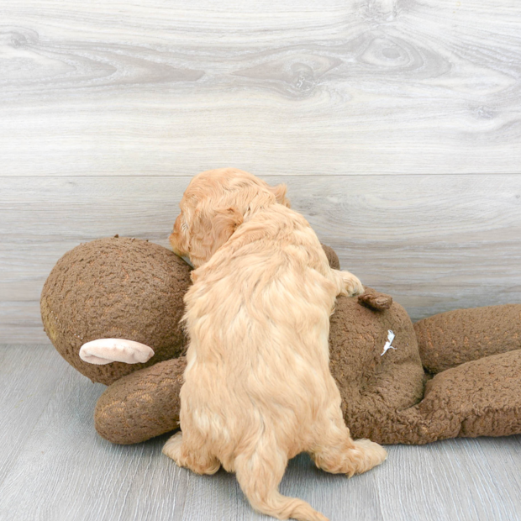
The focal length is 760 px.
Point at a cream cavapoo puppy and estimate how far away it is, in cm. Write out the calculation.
Pixel: (259, 342)
Edge pixels: (234, 171), (284, 518)
Apparent size = √((284 - 234)² + (518 - 171)²) = 351 px
Physical size ≈ 29.1 cm
Distance = focal length × physical size / apparent size = 760 × 29.1 / 351 = 63.0 cm
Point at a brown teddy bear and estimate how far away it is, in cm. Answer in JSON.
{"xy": [364, 358], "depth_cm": 69.6}
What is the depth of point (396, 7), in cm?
74.5
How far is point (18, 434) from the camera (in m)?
0.733
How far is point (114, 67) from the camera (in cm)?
76.7
